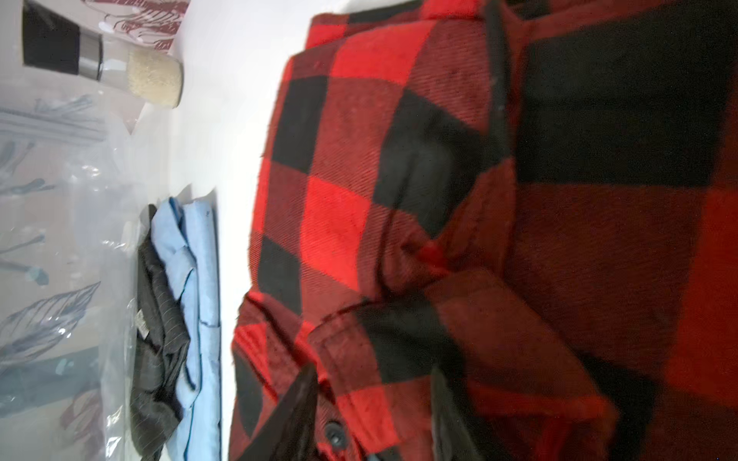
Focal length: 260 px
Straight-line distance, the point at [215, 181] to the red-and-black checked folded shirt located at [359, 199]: 242 millimeters.
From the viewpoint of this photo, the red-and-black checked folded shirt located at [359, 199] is 95 millimeters away.
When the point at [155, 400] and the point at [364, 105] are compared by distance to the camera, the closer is the point at [364, 105].
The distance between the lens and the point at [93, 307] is 595 millimeters.
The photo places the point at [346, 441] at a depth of 104 millimeters.
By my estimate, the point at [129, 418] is 314 millimeters from the camera.
